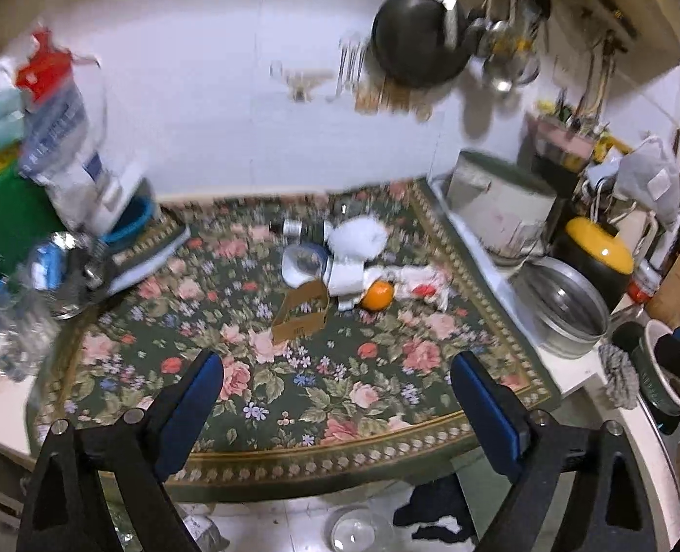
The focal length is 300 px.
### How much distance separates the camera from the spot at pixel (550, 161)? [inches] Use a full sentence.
The camera sees the spot at pixel (550, 161) at a depth of 22.5 inches.

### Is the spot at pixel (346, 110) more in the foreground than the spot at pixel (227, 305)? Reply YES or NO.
NO

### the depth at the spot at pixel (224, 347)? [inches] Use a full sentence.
From the viewpoint of this photo, the spot at pixel (224, 347) is 13.6 inches away.

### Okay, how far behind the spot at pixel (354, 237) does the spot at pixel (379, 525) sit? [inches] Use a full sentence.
Seen from the camera, the spot at pixel (379, 525) lies further off than the spot at pixel (354, 237) by about 9.9 inches.

